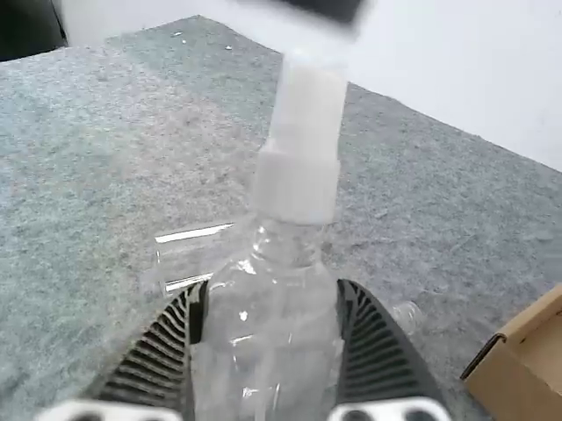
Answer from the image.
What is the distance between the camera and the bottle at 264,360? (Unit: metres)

About 0.120 metres.

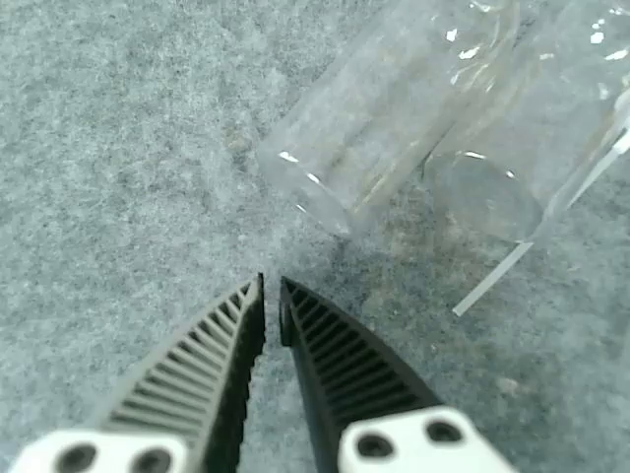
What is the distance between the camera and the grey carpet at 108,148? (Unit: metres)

About 0.160 metres.

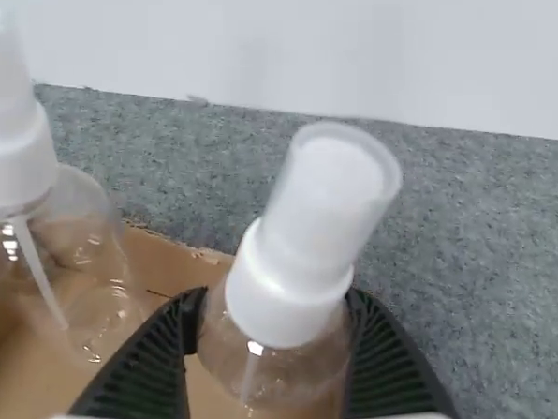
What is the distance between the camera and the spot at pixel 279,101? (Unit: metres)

About 0.409 metres.

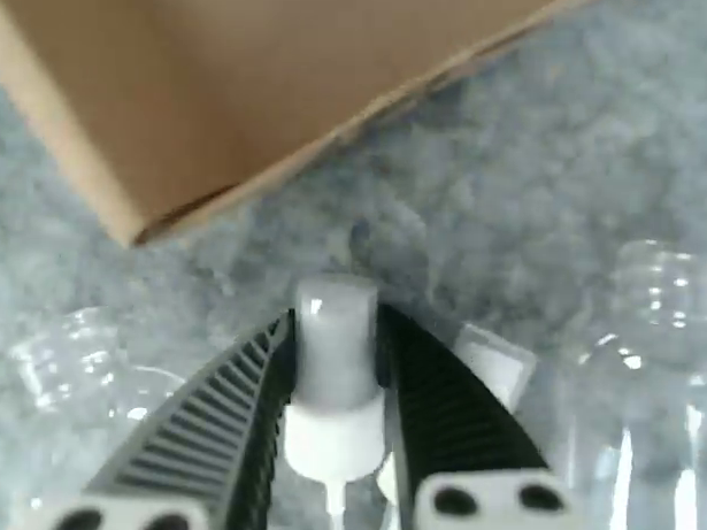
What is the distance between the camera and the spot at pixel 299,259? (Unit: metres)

About 0.129 metres.

